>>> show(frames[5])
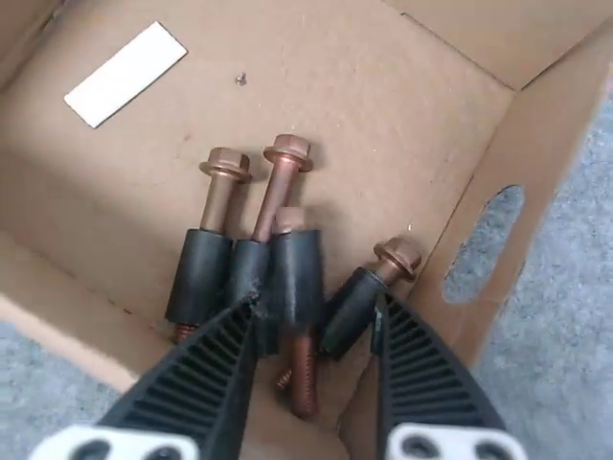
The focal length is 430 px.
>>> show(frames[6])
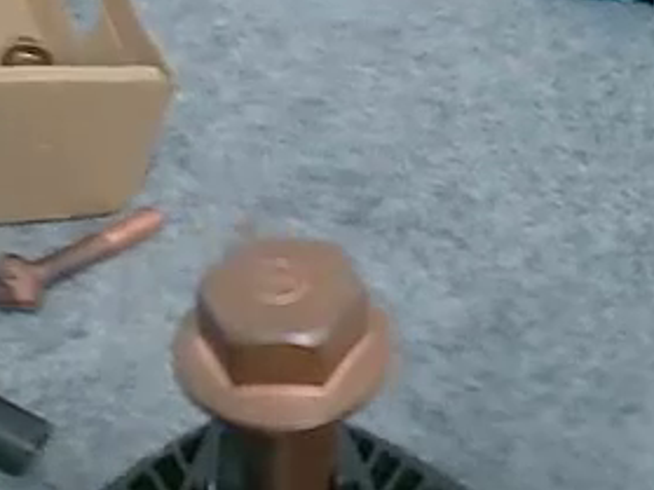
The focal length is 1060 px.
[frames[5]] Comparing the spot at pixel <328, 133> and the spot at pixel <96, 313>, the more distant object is the spot at pixel <328, 133>.
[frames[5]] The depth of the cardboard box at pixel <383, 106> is 19.7 cm.
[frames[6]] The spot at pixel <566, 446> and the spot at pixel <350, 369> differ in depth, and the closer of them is the spot at pixel <350, 369>.
